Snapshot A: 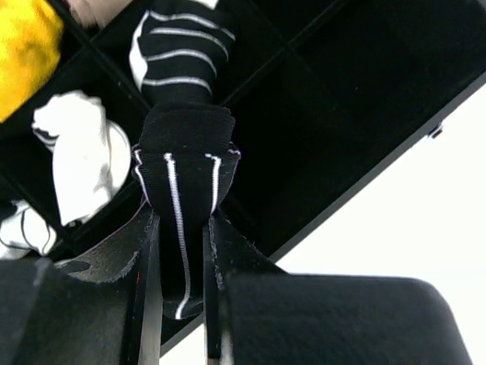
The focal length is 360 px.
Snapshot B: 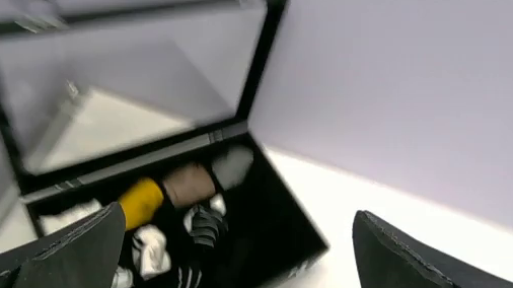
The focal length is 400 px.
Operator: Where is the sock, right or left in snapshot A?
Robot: left
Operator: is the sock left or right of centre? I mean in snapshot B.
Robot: left
